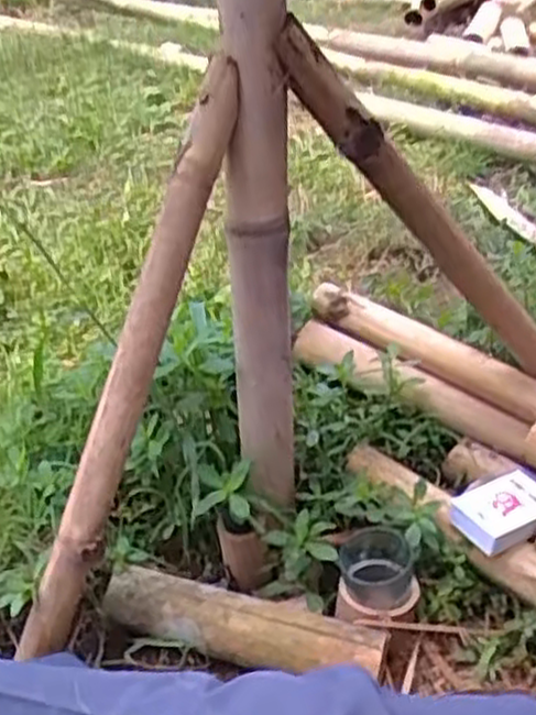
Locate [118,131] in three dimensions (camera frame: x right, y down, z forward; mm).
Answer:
(-303, -455, 1757)

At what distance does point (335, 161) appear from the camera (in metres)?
1.636

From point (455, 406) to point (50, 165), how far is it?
0.974 m

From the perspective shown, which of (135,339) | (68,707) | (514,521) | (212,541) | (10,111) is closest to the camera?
(68,707)

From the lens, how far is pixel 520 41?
7.083 ft

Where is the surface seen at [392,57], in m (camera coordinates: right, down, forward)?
(0.281, -0.676, 2.000)

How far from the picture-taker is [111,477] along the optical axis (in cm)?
73.8

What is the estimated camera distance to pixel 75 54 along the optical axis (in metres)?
2.174

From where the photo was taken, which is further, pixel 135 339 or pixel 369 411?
pixel 369 411

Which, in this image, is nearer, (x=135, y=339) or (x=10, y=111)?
(x=135, y=339)

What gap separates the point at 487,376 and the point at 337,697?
54.6 centimetres

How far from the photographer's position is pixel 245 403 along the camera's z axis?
852 millimetres

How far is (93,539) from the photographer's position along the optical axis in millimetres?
747

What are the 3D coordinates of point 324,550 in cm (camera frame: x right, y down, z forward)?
(5.5, 18.8, 81.7)

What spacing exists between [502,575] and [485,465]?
0.498ft

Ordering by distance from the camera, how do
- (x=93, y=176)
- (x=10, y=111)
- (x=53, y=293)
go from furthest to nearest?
(x=10, y=111) → (x=93, y=176) → (x=53, y=293)

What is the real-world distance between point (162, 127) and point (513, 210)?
2.470 ft

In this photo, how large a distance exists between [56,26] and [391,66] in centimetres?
94.0

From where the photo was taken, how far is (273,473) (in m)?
0.887

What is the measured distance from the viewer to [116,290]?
1.218 metres

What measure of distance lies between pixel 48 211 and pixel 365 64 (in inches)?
33.57

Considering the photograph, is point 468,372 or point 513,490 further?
point 468,372

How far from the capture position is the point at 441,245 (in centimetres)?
86.1
